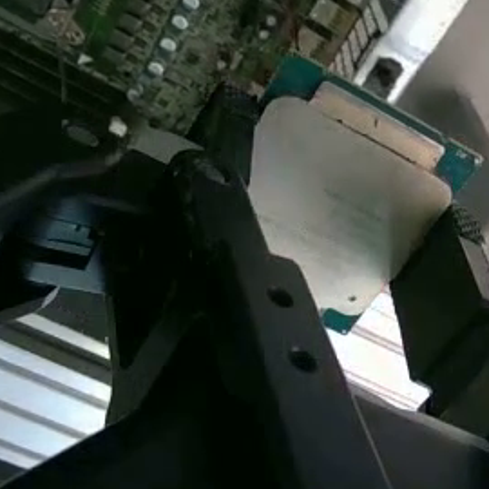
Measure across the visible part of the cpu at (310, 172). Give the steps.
Physical span: about 4.3 cm
Edges: (252, 129), (414, 249)
Span in pixels = sqrt((414 - 252)^2 + (249 - 129)^2) = 202 px
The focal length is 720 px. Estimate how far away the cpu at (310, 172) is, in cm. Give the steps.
Depth = focal length * physical span / span in pixels = 720 * 4.3 / 202 = 15.3 cm
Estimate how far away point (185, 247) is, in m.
0.098
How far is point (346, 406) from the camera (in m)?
0.077
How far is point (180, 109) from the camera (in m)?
0.403
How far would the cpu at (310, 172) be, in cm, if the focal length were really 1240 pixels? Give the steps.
Depth = focal length * physical span / span in pixels = 1240 * 4.3 / 202 = 26.4 cm
